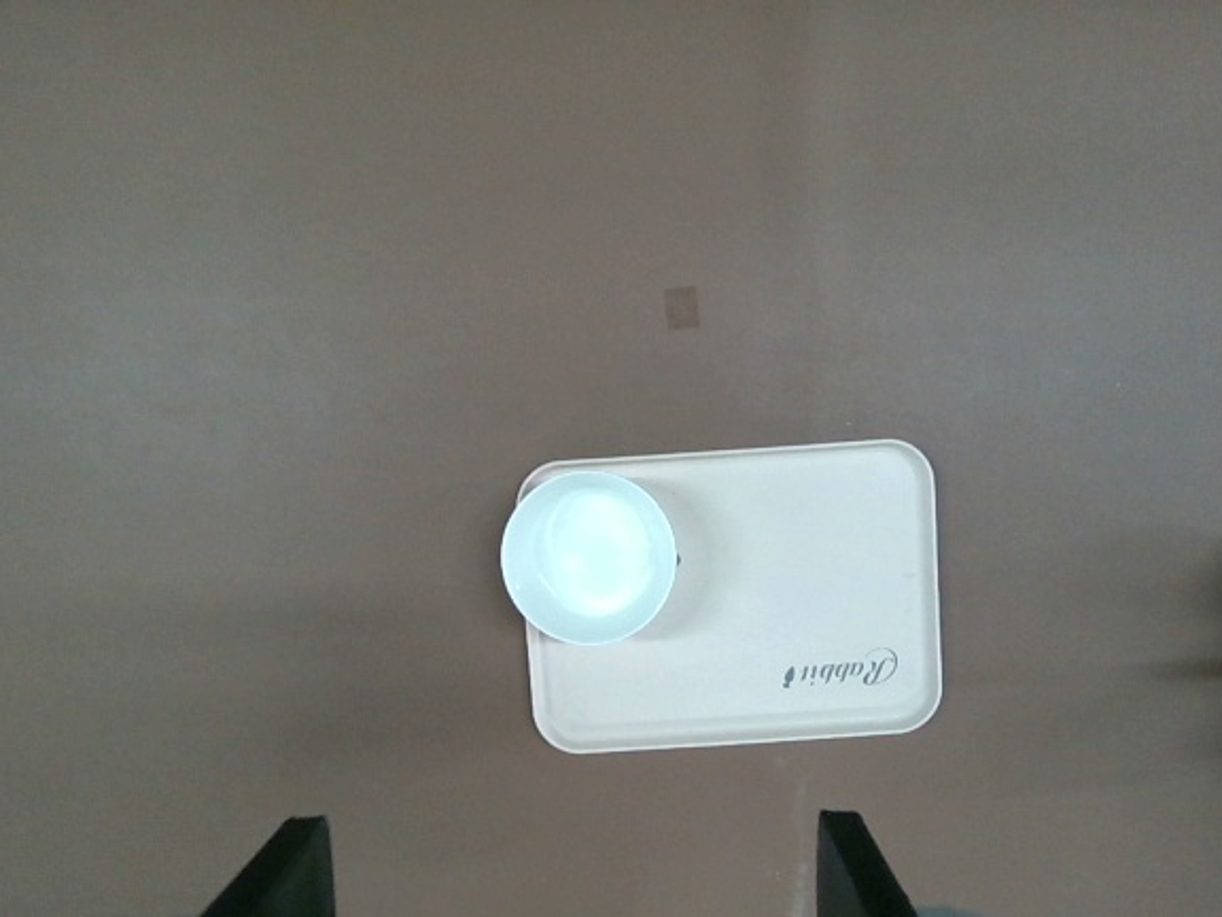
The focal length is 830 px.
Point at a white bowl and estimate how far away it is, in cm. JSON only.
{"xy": [588, 542], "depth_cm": 59.3}
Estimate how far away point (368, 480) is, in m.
0.610
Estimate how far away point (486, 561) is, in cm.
61.3
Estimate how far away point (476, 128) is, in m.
0.589
